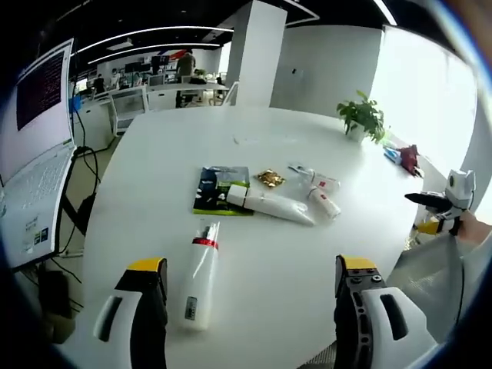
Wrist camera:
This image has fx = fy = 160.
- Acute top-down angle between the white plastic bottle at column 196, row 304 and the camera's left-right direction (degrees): 88
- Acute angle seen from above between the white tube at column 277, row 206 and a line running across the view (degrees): 11
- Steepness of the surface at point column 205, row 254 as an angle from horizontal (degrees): 6
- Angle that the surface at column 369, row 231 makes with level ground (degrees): 0
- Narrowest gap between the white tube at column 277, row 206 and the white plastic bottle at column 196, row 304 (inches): 2.5
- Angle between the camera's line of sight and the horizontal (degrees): 38
